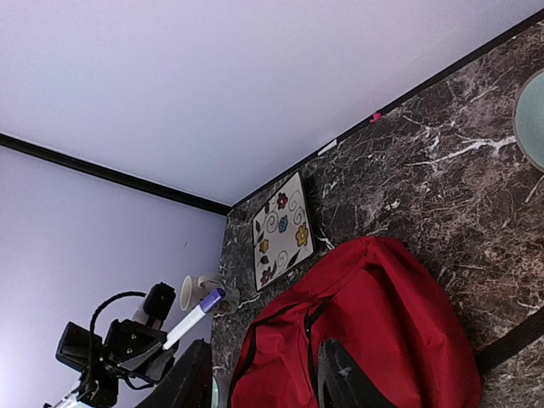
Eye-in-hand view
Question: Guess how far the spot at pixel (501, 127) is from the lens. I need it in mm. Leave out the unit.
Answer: 264

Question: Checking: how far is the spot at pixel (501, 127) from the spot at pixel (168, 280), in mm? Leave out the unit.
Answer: 911

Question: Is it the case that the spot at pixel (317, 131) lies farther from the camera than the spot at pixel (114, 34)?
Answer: Yes.

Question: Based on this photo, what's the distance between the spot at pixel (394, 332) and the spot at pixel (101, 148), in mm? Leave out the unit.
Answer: 824

